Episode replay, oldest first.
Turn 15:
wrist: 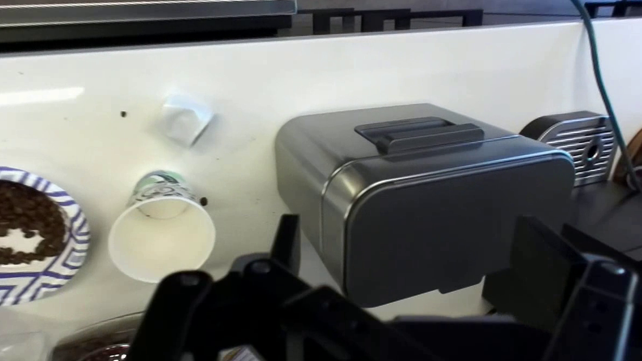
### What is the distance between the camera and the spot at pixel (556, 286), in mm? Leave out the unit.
126

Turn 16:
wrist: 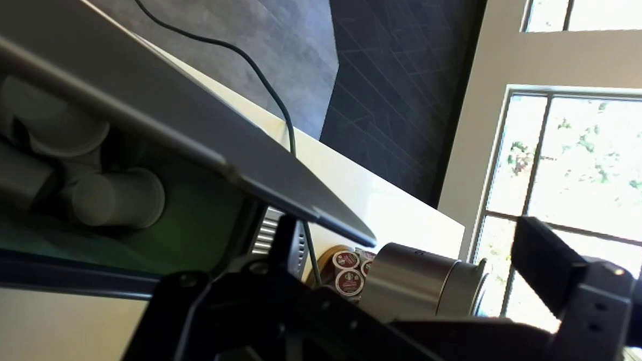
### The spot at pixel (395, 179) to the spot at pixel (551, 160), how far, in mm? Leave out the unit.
1557

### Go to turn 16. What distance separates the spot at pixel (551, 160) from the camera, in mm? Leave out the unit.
3590

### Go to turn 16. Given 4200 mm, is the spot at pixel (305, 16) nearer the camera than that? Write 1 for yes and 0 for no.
1

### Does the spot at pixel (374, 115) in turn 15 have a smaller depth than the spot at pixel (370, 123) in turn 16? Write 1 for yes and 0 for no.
1

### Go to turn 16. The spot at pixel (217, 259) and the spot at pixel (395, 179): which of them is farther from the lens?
spot at pixel (395, 179)

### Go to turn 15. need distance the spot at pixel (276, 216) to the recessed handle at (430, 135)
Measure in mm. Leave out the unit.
241

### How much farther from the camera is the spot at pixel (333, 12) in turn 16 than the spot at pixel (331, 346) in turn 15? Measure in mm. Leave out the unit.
2076

